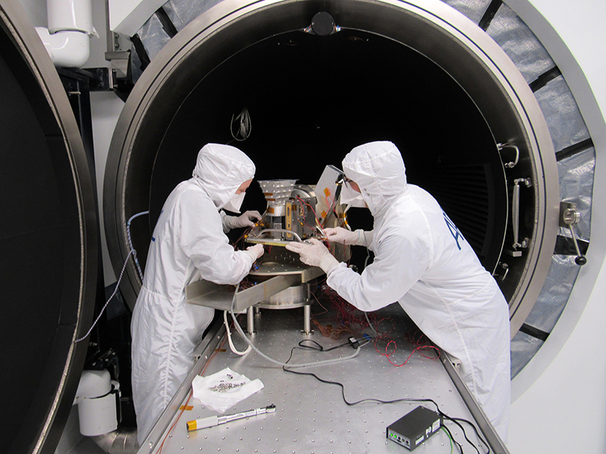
The circular baseplate at (277, 269) is less than 90cm from camera, true?
no
What's the distance from my viewpoint to the metal tool (centimetres)? Tell me briefly.
Depth: 148cm.
Could you estimate how far the black electronic box is from the camera (centimetres)? Tell me briefly.
About 142cm.
Now find how far the black electronic box at (415, 427) is from the white glove at (314, 254). Report lengths in centimetres. Tell me briefly.
approx 77cm
Judging from the image, how far is the circular baseplate at (277, 269) from point (590, 204) (centimetres)? Tell me briefly.
Roughly 123cm.
Camera-to-point (100, 124) range (centimetres)? Tell me briefly.
The depth is 201cm.
Looking at this photo, what's the depth of point (590, 204) (centimetres)? Tell me briefly.
189cm from the camera.
How far off is the white glove at (314, 254) from whoever took this picture (centimetres)? Tell me briefly.
It's roughly 198cm from the lens.
